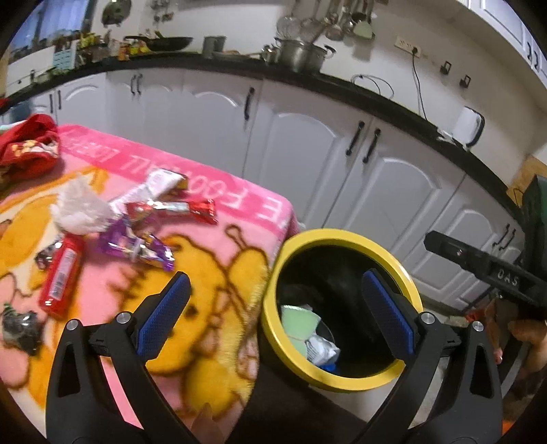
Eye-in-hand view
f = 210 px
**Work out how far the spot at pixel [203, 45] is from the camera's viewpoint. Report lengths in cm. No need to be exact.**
roughly 87 centimetres

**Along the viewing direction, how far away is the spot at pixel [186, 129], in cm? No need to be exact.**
roughly 86 centimetres

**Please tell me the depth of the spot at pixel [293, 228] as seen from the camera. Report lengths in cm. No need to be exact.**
roughly 35 centimetres

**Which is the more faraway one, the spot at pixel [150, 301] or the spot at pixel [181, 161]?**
the spot at pixel [181, 161]

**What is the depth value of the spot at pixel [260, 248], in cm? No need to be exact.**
roughly 24 centimetres

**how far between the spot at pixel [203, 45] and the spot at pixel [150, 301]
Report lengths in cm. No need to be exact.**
roughly 134 centimetres

